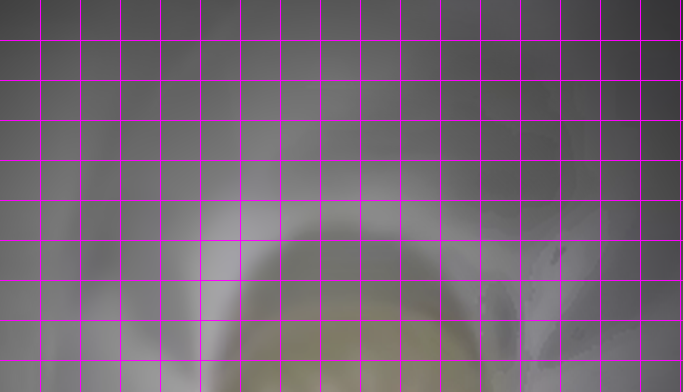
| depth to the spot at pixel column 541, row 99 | 24.6 cm |
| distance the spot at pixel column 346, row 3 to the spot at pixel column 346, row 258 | 7.1 cm |
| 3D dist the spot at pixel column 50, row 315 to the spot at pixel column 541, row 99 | 15.4 cm |
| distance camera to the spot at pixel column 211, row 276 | 23.9 cm |
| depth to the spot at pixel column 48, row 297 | 24.8 cm |
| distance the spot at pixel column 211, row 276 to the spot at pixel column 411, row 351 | 6.1 cm |
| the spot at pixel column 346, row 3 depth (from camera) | 23.4 cm |
